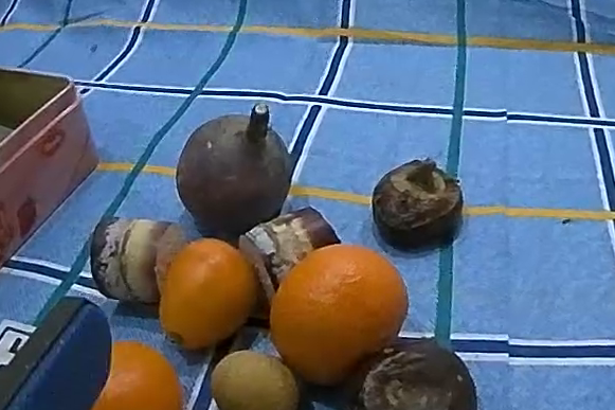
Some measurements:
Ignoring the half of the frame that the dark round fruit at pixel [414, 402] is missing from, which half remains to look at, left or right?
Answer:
right
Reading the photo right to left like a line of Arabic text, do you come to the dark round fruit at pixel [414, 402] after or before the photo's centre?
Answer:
before
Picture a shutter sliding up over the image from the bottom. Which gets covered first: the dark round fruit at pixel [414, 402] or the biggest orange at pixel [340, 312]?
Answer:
the dark round fruit
